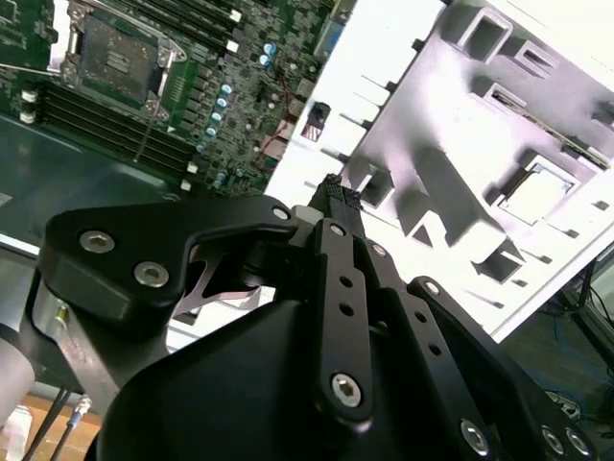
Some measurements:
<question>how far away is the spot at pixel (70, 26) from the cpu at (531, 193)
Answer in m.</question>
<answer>0.434 metres.</answer>
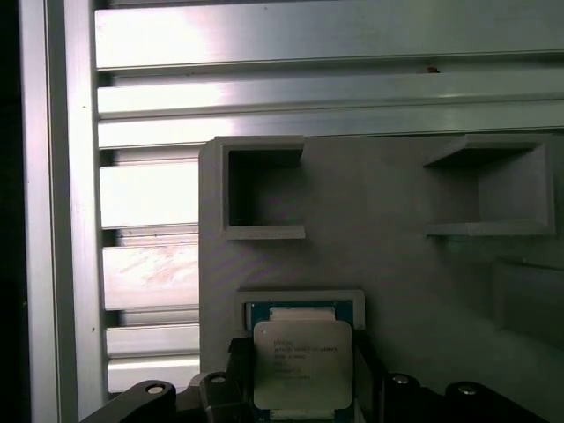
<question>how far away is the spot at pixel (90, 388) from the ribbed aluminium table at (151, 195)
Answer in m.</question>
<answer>0.099 metres.</answer>
